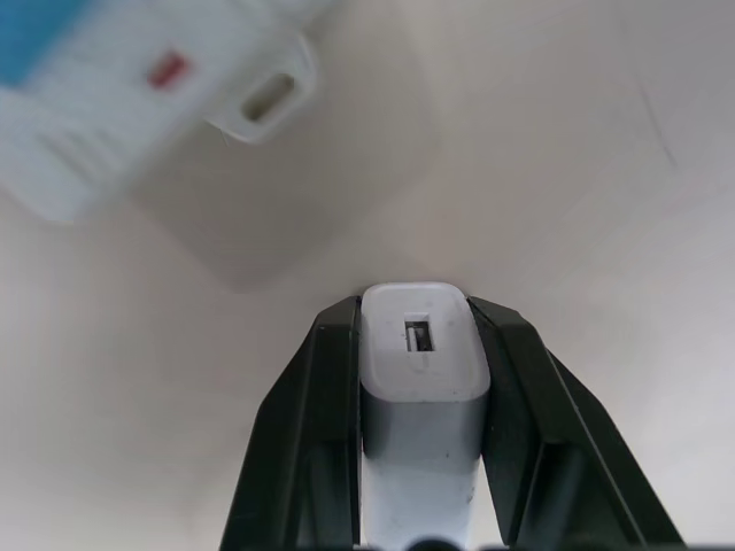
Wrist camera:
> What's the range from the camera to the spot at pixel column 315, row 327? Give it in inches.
3.2 inches.
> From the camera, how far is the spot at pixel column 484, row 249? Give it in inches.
4.1 inches.
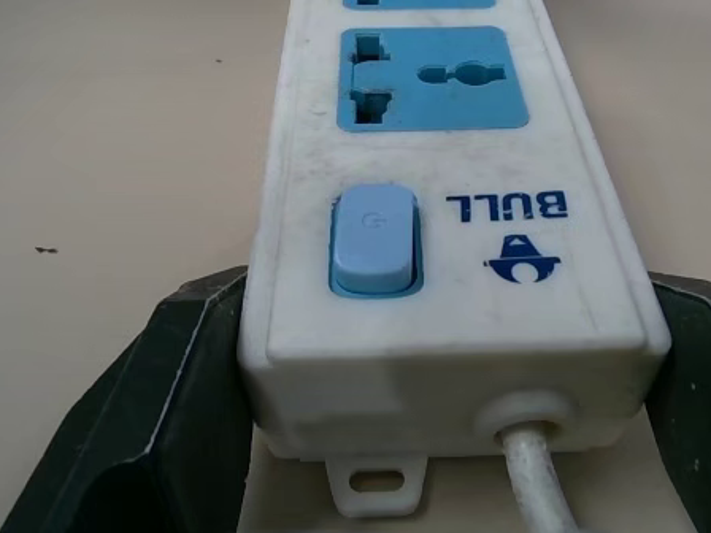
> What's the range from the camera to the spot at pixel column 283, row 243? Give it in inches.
3.3 inches.
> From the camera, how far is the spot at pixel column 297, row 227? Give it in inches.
3.4 inches.
